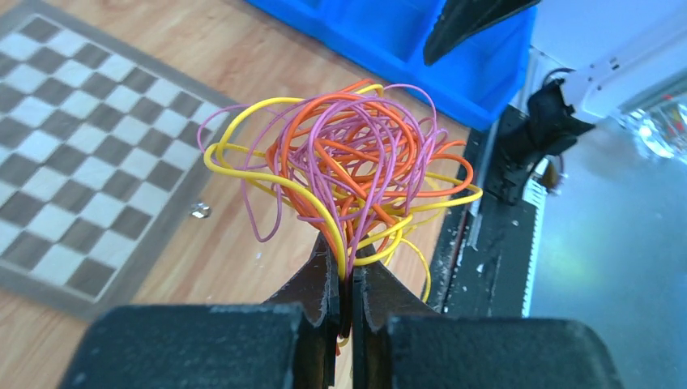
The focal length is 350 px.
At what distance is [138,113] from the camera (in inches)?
15.86

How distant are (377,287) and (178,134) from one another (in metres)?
0.395

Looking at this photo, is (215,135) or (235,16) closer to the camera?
(215,135)

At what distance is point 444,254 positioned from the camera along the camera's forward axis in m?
0.507

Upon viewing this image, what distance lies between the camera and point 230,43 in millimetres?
508

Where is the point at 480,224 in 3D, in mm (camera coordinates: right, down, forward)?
(200, 42, 537)

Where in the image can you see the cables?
(356,153)

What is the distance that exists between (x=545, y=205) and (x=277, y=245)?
1.495 feet

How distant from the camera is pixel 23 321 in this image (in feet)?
1.062

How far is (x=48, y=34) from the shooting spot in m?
0.402

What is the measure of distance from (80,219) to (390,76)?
1.459 ft

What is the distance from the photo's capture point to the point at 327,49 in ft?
1.855

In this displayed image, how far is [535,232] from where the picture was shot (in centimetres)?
56.4

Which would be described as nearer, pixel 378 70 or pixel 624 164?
pixel 378 70

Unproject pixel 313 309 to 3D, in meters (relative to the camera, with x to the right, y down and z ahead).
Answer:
(-0.007, 0.023, 0.071)

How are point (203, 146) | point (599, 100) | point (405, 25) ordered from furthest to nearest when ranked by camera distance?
point (405, 25) → point (599, 100) → point (203, 146)

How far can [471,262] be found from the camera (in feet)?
1.663

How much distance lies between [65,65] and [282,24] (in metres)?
0.296
